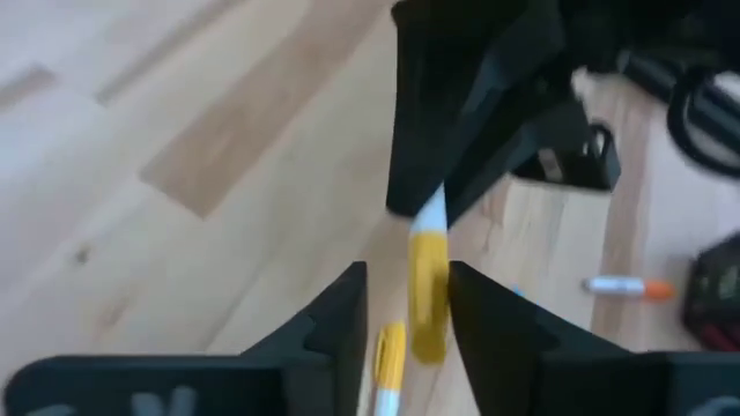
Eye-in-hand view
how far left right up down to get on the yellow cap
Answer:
right 5 mm, then down 3 mm
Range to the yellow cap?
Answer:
around 104 mm
